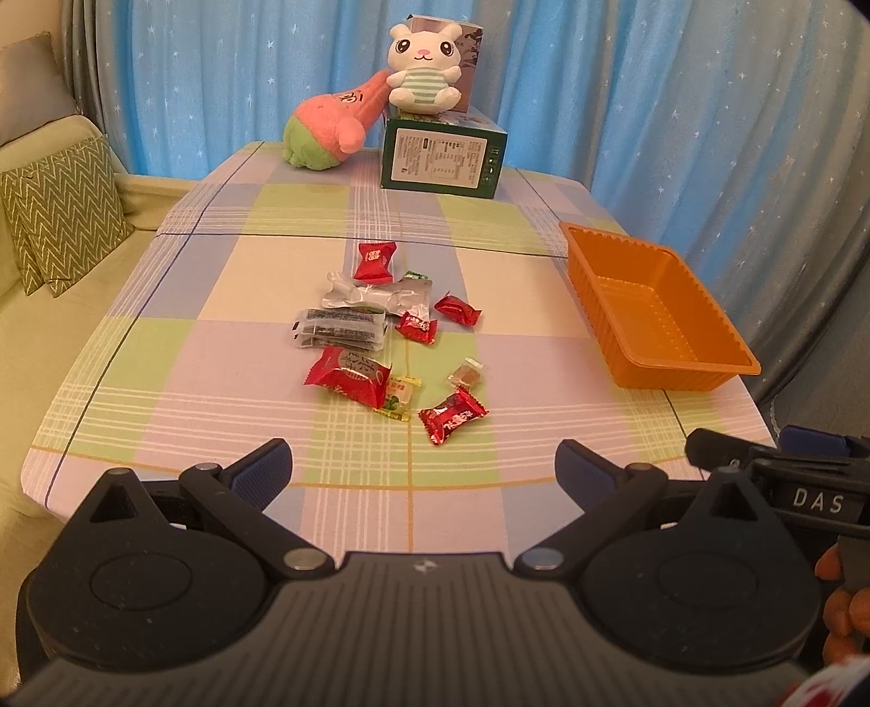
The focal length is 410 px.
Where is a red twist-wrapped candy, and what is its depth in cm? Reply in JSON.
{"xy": [460, 408], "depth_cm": 33.9}
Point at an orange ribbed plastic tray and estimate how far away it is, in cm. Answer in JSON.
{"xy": [663, 332], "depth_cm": 49.5}
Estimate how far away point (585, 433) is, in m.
0.355
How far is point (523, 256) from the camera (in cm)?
56.9
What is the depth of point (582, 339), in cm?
45.4
